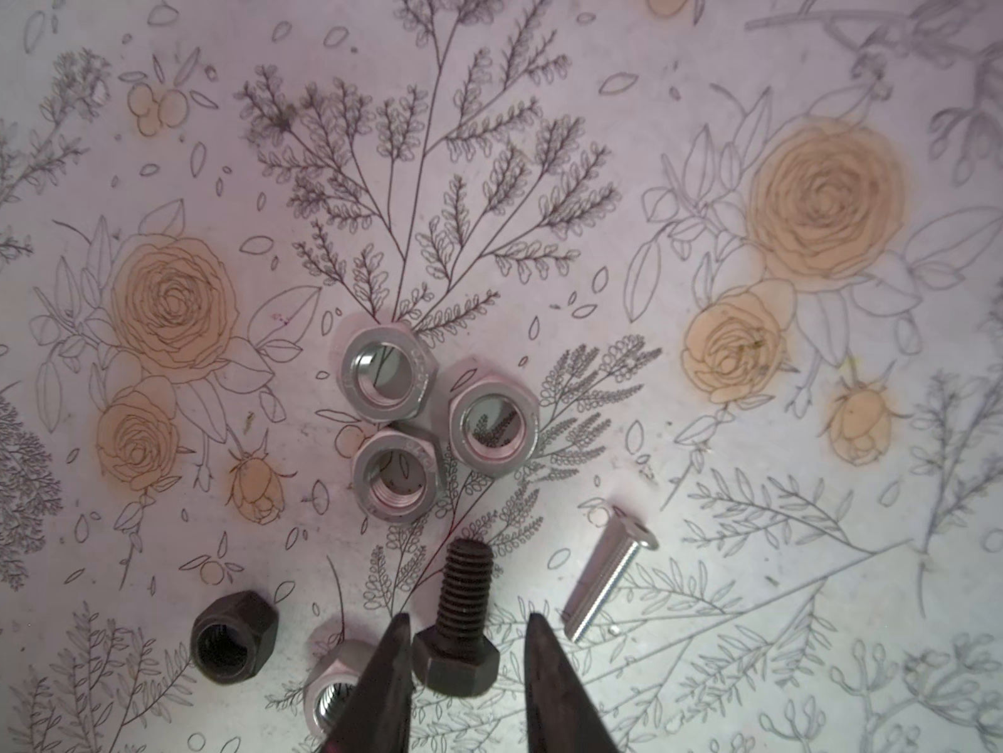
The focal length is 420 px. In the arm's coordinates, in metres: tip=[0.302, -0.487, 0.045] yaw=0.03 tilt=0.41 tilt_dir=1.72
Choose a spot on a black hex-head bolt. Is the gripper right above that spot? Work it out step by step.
Black hex-head bolt: at (465, 586)
Where the gripper would land: (478, 588)
Offset right in the picture ≈ -0.004 m
Offset up in the picture ≈ 0.000 m
Picture right, in the arm's axes = (cos(yaw), sin(yaw)) = (cos(0.03), sin(0.03)) = (1.000, 0.030)
Picture up, in the arm's axes = (-sin(yaw), cos(yaw)) = (-0.030, 1.000)
Move = offset right × picture right + offset up × picture up = -0.004 × (1.000, 0.030) + 0.000 × (-0.030, 1.000) = (-0.004, 0.000) m
Target = tip + move = (0.302, -0.487) + (-0.004, 0.000) = (0.298, -0.487) m
Length of the move = √((-0.004)² + 0.000²) = 0.004 m
Lined up (within 0.02 m)? 0.004 < 0.02, so yes
